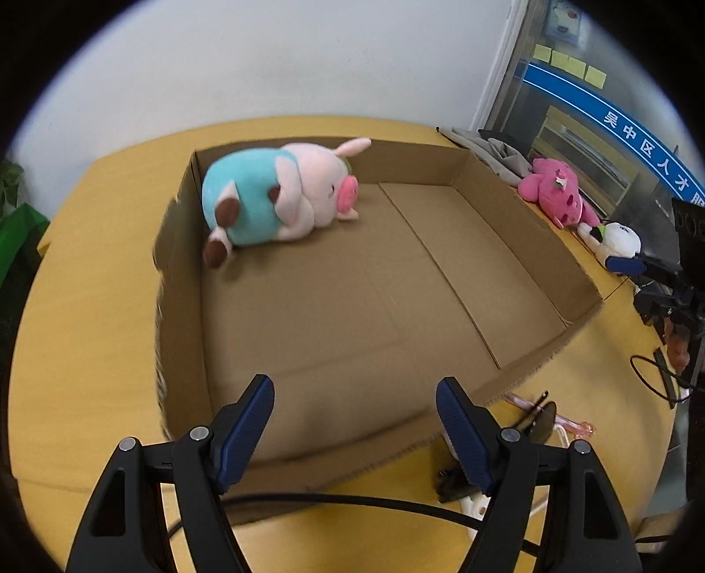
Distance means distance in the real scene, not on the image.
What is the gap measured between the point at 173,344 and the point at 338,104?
2.357ft

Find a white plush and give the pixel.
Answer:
(614, 240)

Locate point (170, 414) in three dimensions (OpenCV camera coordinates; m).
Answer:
(-0.090, 0.055, 0.103)

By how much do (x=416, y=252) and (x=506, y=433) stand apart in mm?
250

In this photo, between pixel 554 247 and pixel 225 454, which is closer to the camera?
pixel 225 454

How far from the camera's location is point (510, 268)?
324 mm

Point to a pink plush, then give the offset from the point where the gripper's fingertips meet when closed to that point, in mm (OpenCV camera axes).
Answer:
(557,194), offset (434, -265, 291)

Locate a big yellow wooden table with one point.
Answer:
(110, 308)

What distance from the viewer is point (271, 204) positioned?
0.658 feet

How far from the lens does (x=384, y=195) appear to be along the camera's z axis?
35.1 cm

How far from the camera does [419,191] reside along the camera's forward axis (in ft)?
1.252

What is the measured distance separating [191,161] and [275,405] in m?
0.247

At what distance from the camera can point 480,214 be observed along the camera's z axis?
1.287 ft

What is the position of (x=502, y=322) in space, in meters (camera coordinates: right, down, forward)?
(0.162, 0.022, 0.262)

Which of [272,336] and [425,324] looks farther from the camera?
[425,324]

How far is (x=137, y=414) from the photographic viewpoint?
0.465 feet

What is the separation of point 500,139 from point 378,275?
0.773 metres

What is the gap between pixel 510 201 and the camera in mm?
333

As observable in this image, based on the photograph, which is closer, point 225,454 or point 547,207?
point 225,454

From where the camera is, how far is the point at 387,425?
18.0 centimetres

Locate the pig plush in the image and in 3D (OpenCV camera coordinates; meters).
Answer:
(282, 194), at (-0.056, -0.086, 0.198)

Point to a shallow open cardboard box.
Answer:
(528,229)
